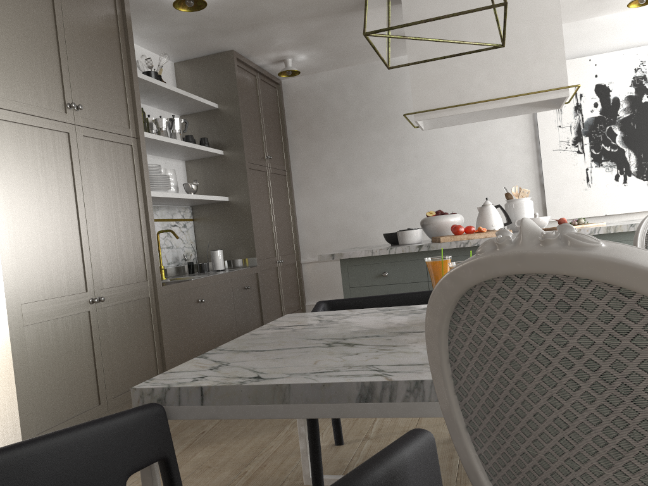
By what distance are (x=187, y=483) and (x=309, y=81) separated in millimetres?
4124

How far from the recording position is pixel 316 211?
539cm

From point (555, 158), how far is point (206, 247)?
300 centimetres

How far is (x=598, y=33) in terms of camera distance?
182 inches

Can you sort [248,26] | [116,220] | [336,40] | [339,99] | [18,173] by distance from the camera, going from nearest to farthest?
[18,173] → [116,220] → [248,26] → [336,40] → [339,99]

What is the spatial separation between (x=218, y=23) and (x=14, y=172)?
2068 mm

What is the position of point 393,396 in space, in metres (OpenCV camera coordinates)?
(0.12, 0.26, 0.94)

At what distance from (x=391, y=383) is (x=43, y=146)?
2.15m

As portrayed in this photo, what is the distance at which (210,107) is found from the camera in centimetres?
443

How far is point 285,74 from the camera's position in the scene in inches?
193

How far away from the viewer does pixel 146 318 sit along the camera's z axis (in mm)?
3056

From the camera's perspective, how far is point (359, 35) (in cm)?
442

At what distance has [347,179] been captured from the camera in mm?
5285

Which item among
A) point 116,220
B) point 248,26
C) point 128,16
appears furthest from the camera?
point 248,26

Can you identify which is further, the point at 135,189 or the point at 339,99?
the point at 339,99

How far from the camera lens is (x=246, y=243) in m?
4.47

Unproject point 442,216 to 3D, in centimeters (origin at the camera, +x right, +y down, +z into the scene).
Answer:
(73, -16, 344)

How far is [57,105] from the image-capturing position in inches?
101

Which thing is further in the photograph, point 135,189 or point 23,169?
point 135,189

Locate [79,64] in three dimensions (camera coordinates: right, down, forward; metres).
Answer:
(-1.20, -0.88, 2.75)

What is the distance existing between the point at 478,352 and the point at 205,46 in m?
4.21

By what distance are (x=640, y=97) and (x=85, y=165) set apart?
13.7 feet

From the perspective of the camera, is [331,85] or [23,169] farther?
[331,85]
